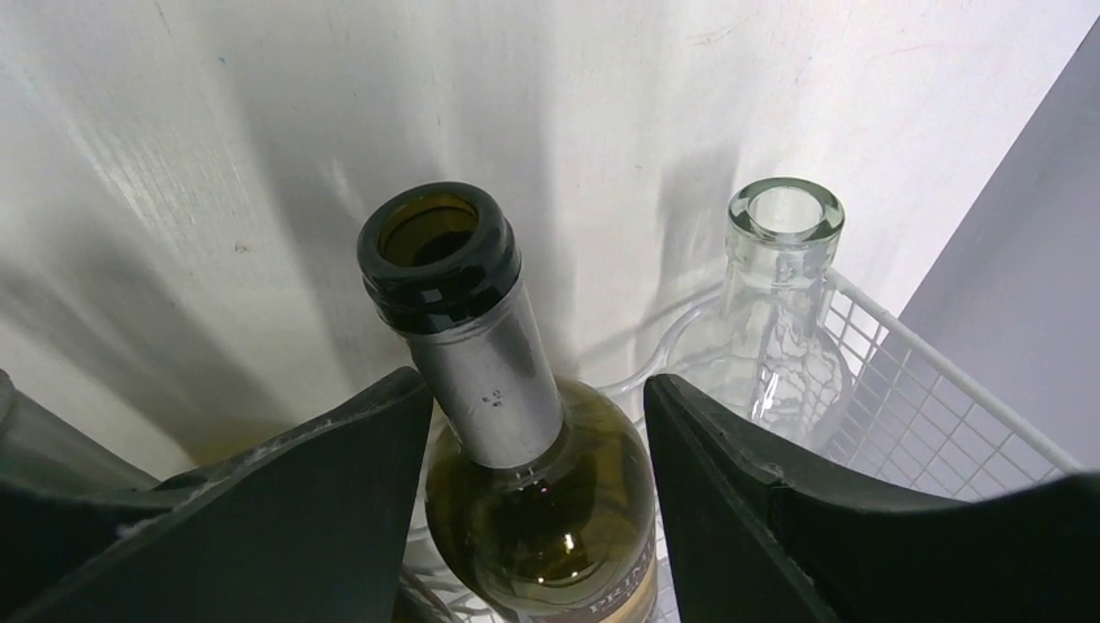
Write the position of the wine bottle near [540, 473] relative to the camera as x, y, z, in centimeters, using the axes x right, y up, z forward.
-0.1, -4.3, 14.5
